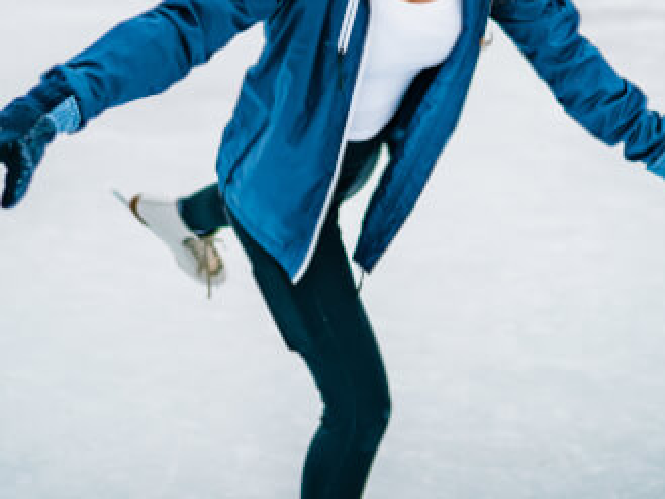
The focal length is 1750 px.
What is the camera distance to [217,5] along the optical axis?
226 centimetres

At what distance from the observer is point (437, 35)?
7.89ft

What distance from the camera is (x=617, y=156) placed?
5.72 meters

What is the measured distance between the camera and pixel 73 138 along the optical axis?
5792 mm

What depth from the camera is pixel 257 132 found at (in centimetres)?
241

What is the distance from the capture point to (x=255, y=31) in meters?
8.17

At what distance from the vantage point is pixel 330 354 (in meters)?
2.42
